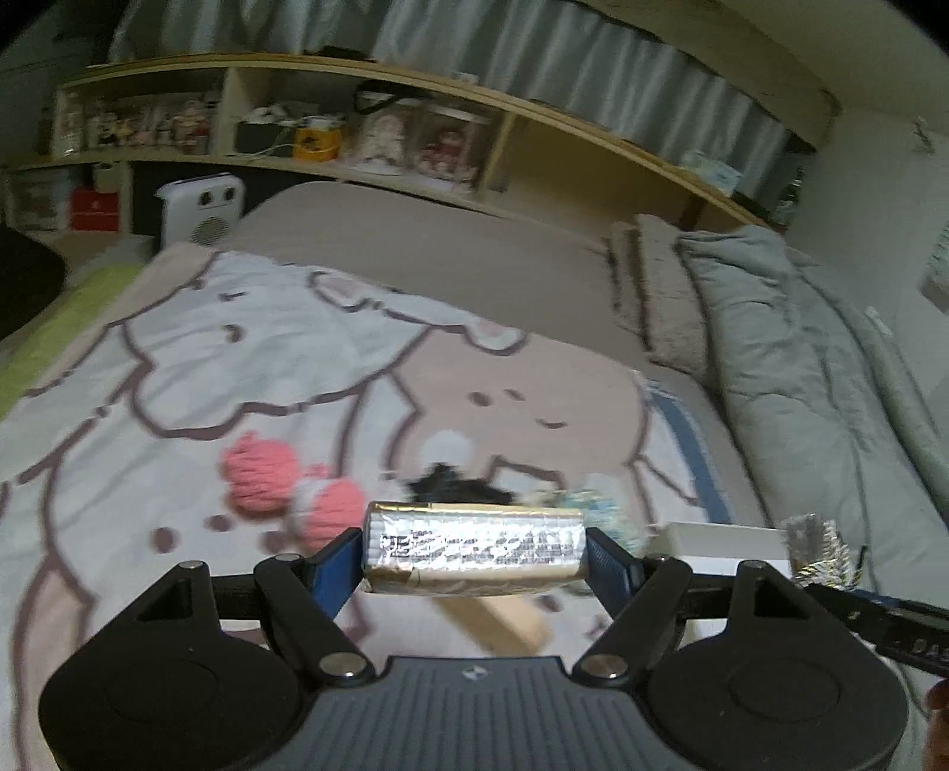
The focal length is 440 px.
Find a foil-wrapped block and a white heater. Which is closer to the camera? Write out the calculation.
Foil-wrapped block: pixel (475, 549), depth ≈ 12.5 cm
White heater: pixel (199, 208), depth ≈ 76.2 cm
Comparison: 12.5 < 76.2
Closer to the camera: foil-wrapped block
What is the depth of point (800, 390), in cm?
58.2
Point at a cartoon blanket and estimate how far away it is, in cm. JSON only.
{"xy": [178, 368], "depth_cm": 34.6}
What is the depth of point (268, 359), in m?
0.41
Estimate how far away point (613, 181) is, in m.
1.11
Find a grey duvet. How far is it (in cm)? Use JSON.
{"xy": [801, 368], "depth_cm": 60.4}
